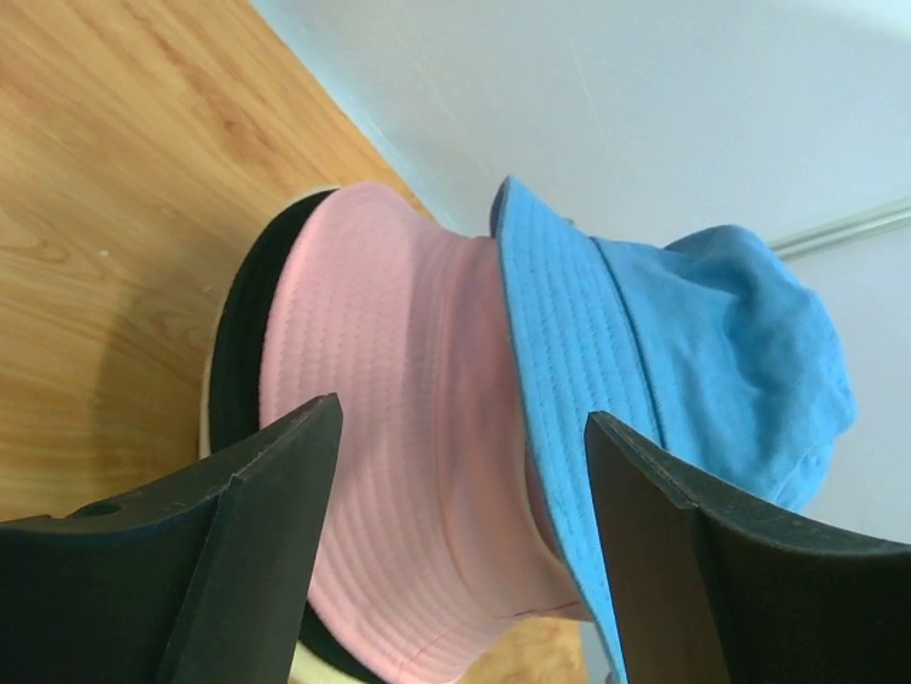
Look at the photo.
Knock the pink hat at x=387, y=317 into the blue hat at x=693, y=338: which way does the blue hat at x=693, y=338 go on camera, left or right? right
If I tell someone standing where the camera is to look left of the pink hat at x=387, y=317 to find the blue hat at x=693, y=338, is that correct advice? no
